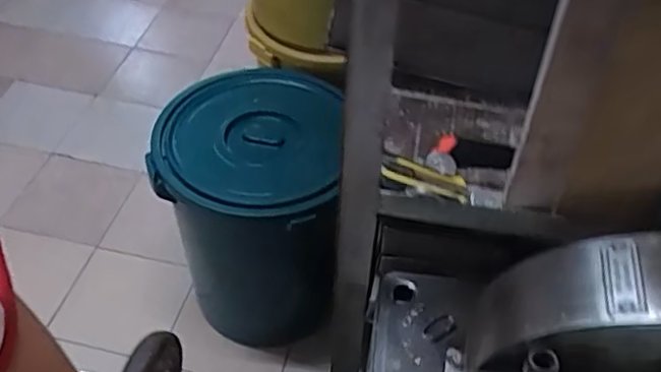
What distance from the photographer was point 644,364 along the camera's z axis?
0.44 metres

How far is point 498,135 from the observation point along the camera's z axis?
0.75 m

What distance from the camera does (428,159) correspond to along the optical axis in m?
0.71

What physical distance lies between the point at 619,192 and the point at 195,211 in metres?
1.09

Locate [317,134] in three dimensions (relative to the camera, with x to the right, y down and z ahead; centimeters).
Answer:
(-2.6, -10.3, 128.0)

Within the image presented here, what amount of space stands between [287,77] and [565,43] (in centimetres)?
100.4

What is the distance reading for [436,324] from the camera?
3.508 ft

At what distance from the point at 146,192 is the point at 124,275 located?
0.24 meters

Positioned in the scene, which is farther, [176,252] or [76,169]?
[76,169]

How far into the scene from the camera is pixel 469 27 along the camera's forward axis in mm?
742

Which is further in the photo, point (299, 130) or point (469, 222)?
point (299, 130)

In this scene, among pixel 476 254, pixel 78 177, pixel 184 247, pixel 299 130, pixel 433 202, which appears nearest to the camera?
pixel 433 202

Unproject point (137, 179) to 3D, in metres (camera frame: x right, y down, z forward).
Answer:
(-0.559, -0.019, 1.848)

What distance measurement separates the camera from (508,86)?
0.80 metres

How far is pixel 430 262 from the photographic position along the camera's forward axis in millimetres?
1131

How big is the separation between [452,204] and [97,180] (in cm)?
150.0

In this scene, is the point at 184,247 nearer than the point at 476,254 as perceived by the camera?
No

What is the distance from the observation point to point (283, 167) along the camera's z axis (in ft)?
4.23

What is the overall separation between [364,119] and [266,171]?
0.71 meters

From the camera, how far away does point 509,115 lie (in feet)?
2.49

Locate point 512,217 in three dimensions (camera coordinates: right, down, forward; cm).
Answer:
(18.4, 3.1, 64.5)

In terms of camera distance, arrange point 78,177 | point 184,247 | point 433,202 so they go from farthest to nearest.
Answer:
point 78,177
point 184,247
point 433,202

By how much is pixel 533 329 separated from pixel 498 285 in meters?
0.07
